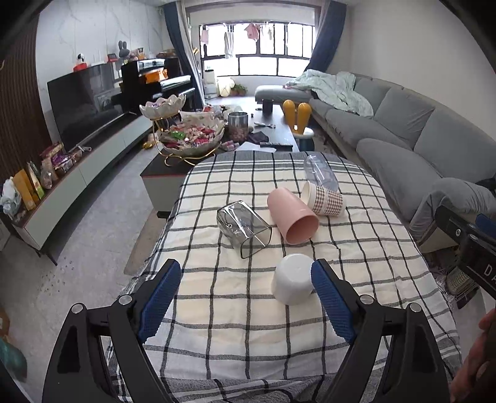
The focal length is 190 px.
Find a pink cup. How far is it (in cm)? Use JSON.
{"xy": [295, 220], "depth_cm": 31.1}
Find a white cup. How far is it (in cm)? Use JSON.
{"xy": [291, 287], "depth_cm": 23.1}
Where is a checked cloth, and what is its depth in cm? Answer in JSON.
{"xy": [226, 342], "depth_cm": 22.4}
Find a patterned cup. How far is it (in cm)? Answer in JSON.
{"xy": [324, 202], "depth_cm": 36.8}
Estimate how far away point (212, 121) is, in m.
0.812
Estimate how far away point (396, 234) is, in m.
0.353
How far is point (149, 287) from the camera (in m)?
0.077
